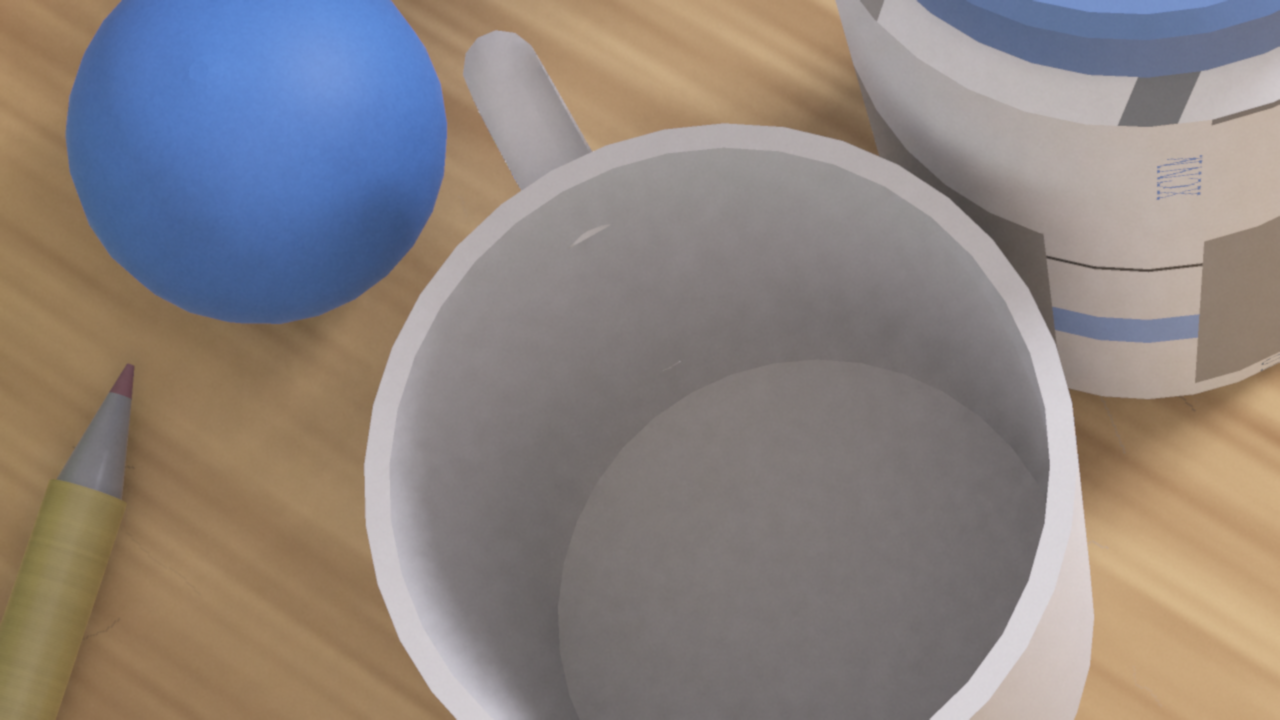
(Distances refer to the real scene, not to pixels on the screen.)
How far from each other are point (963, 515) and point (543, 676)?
67 millimetres

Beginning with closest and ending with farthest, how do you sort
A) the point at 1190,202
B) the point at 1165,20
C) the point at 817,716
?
the point at 1165,20 → the point at 1190,202 → the point at 817,716

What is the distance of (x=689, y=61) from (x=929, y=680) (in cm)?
10.6

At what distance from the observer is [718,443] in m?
0.433

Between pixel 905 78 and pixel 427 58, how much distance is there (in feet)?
0.403

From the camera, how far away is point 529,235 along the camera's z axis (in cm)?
34.5

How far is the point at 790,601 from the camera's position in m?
0.425

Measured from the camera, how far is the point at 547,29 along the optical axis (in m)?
0.459

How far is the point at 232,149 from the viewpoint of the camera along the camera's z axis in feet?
1.324

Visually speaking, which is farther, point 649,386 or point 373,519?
point 649,386

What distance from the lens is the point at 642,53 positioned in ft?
1.493

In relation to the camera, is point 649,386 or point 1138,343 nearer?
point 1138,343

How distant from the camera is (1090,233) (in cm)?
34.4

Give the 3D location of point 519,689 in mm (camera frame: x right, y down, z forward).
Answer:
(-16, 44, 381)

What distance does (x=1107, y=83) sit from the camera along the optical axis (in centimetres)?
30.3

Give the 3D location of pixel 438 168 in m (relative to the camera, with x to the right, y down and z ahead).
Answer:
(-0.030, -0.029, 0.427)

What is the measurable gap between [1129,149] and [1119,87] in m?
0.011
